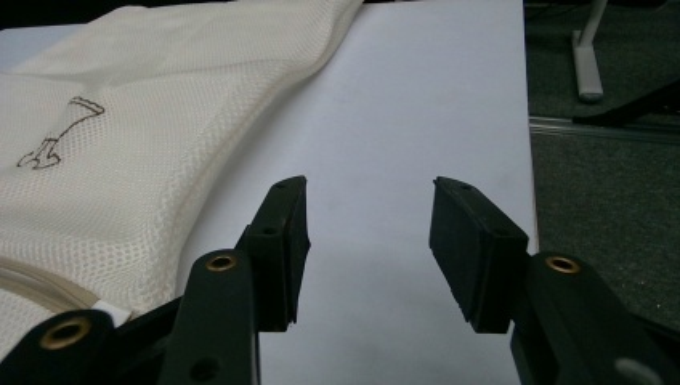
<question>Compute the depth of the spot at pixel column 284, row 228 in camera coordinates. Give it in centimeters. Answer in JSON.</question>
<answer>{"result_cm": 7.7}</answer>
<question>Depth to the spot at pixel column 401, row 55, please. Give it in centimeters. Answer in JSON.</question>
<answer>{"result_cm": 28.9}</answer>
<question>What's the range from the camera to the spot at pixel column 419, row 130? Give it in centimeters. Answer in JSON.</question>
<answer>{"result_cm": 22.5}</answer>
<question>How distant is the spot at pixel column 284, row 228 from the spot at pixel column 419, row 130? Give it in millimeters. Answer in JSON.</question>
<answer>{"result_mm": 168}</answer>
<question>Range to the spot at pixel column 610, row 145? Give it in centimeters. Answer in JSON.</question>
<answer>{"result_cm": 109.1}</answer>
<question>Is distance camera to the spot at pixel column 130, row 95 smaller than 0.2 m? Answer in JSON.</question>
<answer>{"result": false}</answer>
